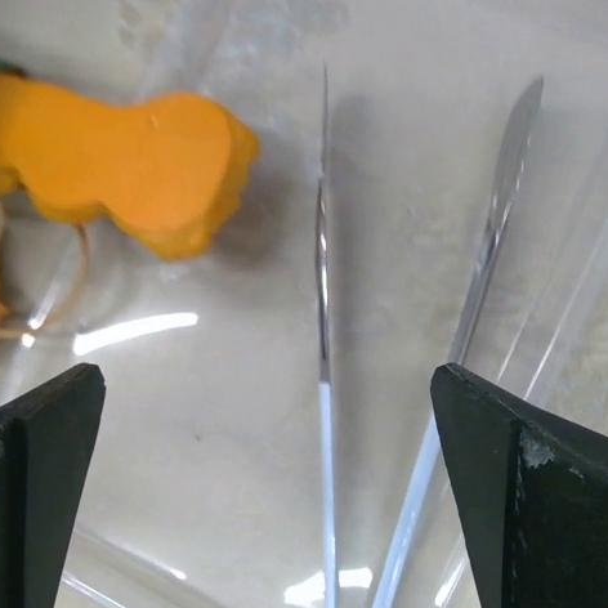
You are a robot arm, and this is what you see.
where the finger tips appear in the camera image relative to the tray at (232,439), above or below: Above
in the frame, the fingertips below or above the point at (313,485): Above
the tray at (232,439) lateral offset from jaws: Left by 1.9 centimeters
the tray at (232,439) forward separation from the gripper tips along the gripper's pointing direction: 4.9 centimeters
